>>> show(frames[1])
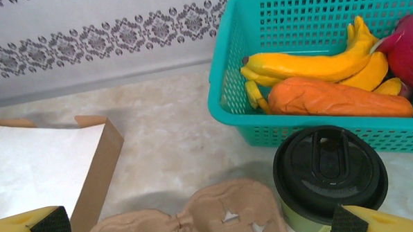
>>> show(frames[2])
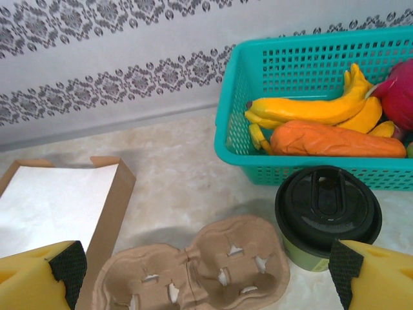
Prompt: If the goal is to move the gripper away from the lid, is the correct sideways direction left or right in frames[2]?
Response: Left.

